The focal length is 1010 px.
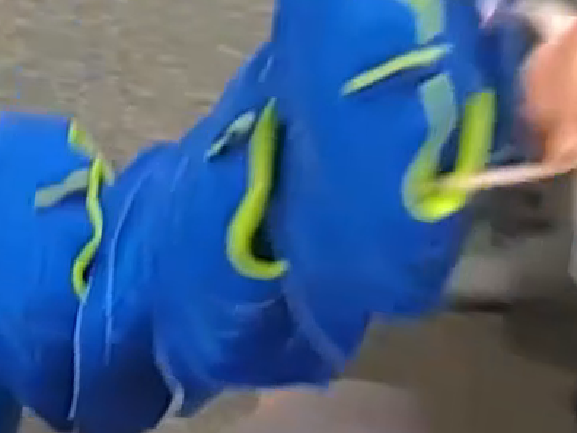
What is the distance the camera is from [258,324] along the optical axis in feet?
1.40

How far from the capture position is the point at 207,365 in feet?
1.46

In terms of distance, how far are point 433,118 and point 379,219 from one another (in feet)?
0.13

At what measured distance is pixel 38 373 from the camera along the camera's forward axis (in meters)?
0.50

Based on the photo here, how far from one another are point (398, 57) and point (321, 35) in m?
0.04

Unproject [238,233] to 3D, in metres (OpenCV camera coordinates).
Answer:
(-0.020, 0.007, 0.404)

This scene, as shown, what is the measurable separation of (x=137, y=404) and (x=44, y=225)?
0.12m

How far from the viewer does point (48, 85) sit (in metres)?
1.40

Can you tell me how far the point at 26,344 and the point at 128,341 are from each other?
0.178 ft

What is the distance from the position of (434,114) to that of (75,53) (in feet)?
3.70

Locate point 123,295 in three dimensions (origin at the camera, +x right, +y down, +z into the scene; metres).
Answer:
(-0.079, 0.037, 0.474)

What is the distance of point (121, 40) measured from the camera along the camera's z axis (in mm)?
1390

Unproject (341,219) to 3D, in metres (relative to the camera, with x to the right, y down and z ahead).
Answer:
(0.019, 0.001, 0.374)

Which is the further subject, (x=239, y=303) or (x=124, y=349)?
(x=124, y=349)

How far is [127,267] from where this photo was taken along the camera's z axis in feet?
1.56

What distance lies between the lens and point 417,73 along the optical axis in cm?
34.3

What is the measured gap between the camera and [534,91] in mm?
337

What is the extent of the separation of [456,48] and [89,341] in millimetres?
223

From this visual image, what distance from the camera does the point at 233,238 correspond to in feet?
1.33
